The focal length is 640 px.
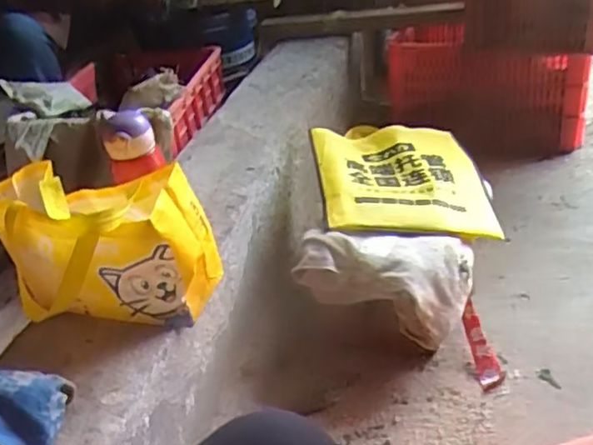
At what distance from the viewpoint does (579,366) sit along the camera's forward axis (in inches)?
40.21

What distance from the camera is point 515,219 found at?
1.367m

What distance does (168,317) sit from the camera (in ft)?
2.664

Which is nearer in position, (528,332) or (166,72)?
(528,332)

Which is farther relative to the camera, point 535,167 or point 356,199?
point 535,167

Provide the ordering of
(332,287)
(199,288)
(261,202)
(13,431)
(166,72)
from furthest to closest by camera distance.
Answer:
(166,72)
(261,202)
(332,287)
(199,288)
(13,431)

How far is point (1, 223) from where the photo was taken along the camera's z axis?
78.6 centimetres

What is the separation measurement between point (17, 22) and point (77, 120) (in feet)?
1.213

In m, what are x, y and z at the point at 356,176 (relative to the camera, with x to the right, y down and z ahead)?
(0.108, -0.083, 1.144)

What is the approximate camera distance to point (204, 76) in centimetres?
156.4

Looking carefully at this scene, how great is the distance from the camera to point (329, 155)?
1134 millimetres

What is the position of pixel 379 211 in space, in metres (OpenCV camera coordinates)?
(0.140, -0.019, 1.084)

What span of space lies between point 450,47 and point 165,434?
1.127 meters

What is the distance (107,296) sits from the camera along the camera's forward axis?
80.6cm

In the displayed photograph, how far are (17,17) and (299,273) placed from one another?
3.060ft

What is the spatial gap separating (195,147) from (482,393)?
711 millimetres

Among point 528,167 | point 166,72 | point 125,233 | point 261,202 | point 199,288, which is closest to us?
point 125,233

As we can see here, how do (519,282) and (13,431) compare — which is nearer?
(13,431)

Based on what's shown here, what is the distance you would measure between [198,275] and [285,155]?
47.5 cm

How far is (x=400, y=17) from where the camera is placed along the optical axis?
172.0cm

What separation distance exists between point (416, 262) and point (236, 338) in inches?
12.33

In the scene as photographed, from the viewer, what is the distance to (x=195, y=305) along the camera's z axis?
0.830m

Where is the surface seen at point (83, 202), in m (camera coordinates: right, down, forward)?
(-0.273, -0.025, 0.817)
